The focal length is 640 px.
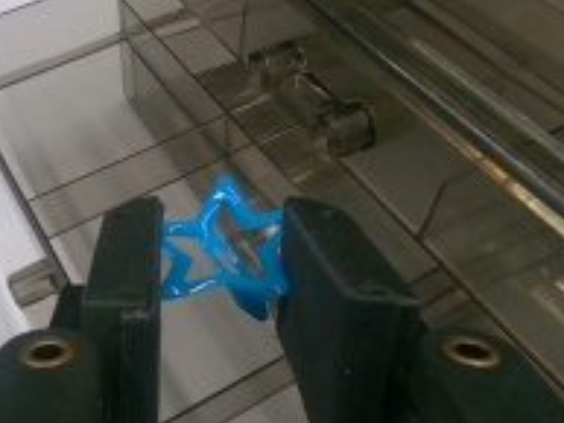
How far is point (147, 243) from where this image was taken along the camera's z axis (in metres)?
0.09

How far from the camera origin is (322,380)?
0.08m

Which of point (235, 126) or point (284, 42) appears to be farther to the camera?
point (235, 126)

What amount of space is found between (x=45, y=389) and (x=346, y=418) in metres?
0.04

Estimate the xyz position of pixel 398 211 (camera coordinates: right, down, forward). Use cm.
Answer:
(2.4, 0.0, 14.4)

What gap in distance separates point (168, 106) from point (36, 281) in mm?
100

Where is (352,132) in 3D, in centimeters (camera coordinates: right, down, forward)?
(1.4, -1.7, 13.9)

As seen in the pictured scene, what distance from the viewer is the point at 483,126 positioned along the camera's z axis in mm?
119

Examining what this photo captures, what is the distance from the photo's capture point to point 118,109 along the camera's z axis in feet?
0.86

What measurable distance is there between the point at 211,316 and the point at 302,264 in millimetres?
125

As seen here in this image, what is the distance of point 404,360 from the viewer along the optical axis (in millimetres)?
77

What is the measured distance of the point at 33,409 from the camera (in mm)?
57

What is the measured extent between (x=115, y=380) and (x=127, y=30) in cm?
18.3

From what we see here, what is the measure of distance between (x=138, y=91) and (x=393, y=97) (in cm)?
14.2

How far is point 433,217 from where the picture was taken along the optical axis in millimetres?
135

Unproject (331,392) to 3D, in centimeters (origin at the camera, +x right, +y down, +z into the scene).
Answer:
(0.6, 2.2, 7.8)

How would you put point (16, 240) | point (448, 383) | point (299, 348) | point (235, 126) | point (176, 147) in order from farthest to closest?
point (176, 147) → point (16, 240) → point (235, 126) → point (299, 348) → point (448, 383)

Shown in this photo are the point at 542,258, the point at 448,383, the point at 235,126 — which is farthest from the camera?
the point at 235,126

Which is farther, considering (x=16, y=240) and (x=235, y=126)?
(x=16, y=240)

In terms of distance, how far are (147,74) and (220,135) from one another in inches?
2.05

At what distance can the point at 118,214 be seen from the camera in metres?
0.09

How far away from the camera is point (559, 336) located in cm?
12.2

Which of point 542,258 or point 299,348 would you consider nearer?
point 299,348
